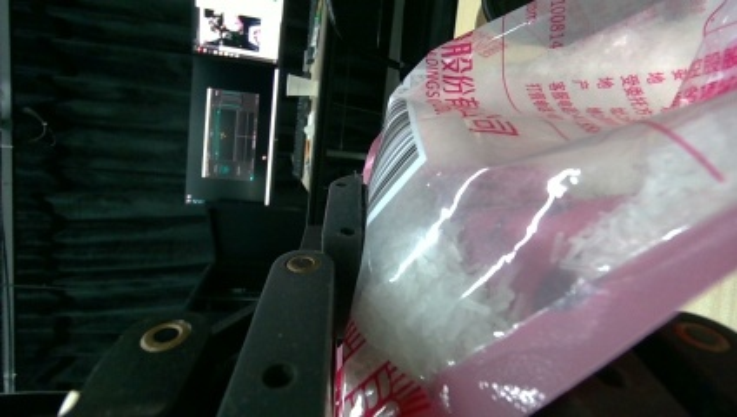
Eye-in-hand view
Query: Does the camera see the spot at pixel 172,157 from a shorter distance than the spot at pixel 313,218? True or false?
Result: false
Query: What's the distance from my viewpoint to the spot at pixel 155,299?
Result: 6.1 feet
Query: What depth would a depth sensor at the camera report for the spot at pixel 127,141?
Result: 5.8 feet
Query: The spot at pixel 169,145 — depth?
Result: 5.9 feet
Query: Can you tell how far the spot at pixel 105,271 is from the camera?
Result: 6.0 feet
Query: How far is the spot at pixel 54,183 from me, looking through this camera?
Result: 5.7 feet
